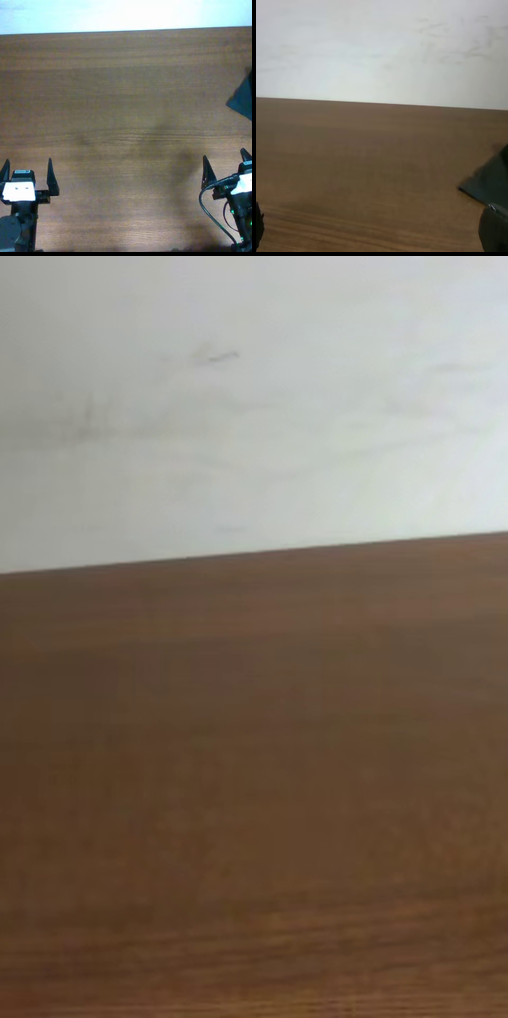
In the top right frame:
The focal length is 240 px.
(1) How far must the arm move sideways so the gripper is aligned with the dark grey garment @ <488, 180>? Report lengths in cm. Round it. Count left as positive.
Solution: -18
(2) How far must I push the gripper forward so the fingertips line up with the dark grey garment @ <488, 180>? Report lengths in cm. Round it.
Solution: 22
